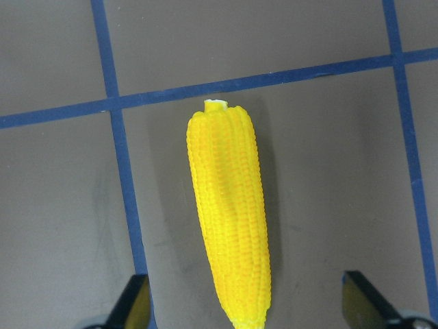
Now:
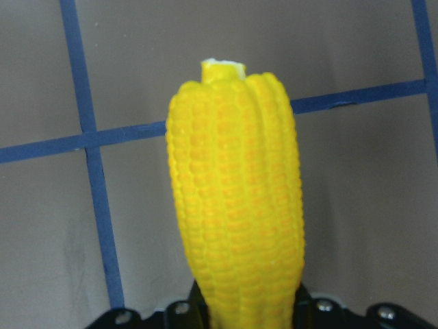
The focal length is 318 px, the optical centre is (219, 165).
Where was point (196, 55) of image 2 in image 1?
[201, 32]
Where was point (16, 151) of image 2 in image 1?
[53, 112]
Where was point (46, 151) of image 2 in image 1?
[77, 112]
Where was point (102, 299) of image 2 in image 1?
[124, 235]
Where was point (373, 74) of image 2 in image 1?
[348, 50]
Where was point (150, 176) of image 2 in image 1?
[163, 133]
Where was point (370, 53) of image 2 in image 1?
[346, 33]
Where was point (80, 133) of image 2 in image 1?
[105, 98]
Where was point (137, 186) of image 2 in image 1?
[152, 142]
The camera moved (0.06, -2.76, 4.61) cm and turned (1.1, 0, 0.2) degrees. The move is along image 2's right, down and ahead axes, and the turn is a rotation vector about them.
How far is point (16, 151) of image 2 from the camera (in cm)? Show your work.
Match in image 1: (53, 112)
Lens distortion: small
Corrected for the turn = (53, 112) rotated by (-1.1, 0, -0.2) degrees = (53, 119)
Disparity in x = 53 − 16 = 37 px
Pixels from centre = 53 − 219 = -166 px
Depth = (focal length × move right − pixels from centre × move ahead) / disparity = (318 × 0.06 − (-166) × 4.61) / 37 = (19.08 − (-765.26)) / 37 = 784.34 / 37 = 21.2 cm
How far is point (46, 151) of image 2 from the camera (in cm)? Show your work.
Match in image 1: (77, 112)
Lens distortion: small
Corrected for the turn = (77, 112) rotated by (-1.1, 0, -0.2) degrees = (77, 119)
Disparity in y = 119 − 151 = -32 px
Pixels from centre = 119 − 165 = -46 px
Depth = (focal length × move down − pixels from centre × move ahead) / disparity = (318 × (-2.76) − (-46) × 4.61) / (-32) = (-877.68 − (-212.06)) / (-32) = -665.62 / (-32) = 20.8 cm
